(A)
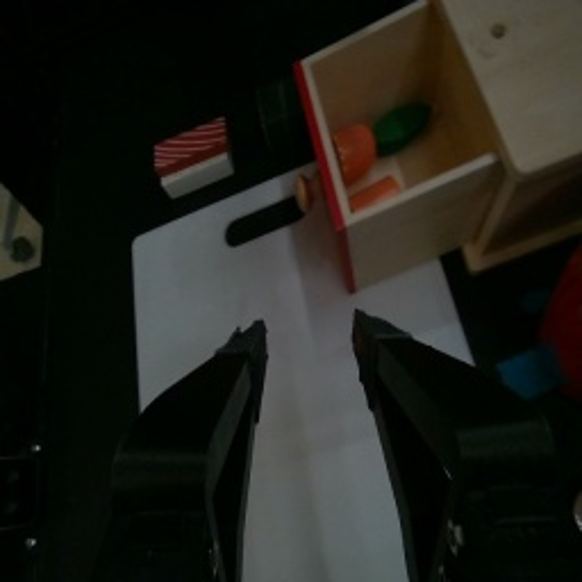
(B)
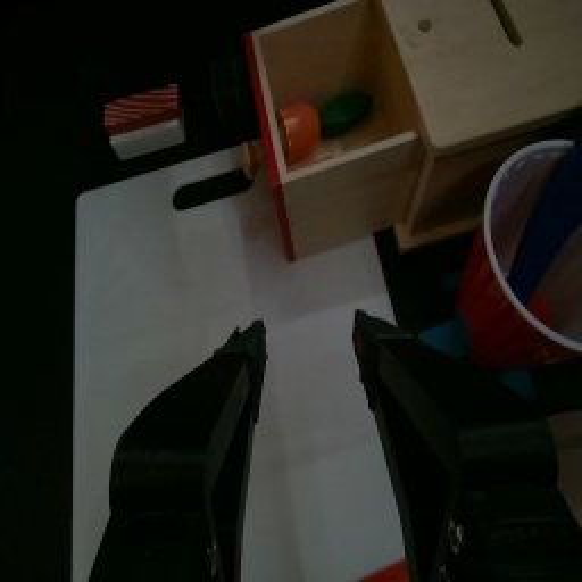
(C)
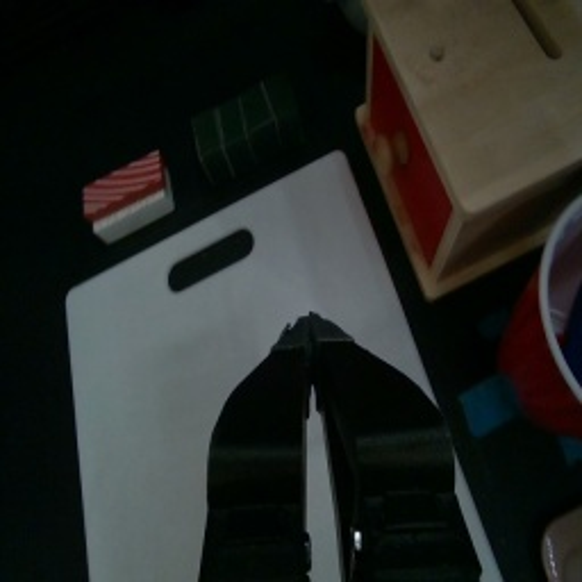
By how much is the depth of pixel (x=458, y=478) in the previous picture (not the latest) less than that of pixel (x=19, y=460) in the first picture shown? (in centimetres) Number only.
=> 23.0
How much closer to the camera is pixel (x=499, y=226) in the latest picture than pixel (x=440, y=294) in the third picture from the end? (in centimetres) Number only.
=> 9.4
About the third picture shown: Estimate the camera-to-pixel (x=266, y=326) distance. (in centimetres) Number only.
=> 28.4
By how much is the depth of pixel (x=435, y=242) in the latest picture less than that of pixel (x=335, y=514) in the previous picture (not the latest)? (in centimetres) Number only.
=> 3.6
